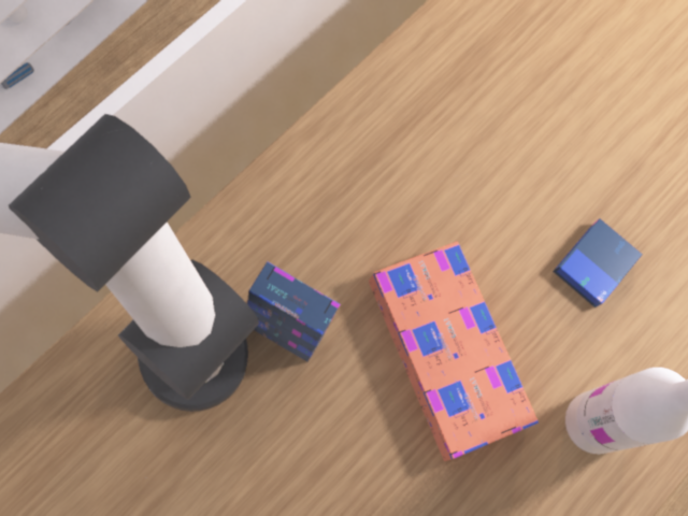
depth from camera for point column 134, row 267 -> Approx. 32.0 inches.
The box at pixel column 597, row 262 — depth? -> Approx. 48.7 inches.
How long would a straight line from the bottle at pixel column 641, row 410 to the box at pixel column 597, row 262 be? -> Approx. 10.7 inches.
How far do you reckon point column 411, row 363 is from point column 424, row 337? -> Approx. 1.4 inches.
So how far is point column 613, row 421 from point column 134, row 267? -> Approx. 21.8 inches.
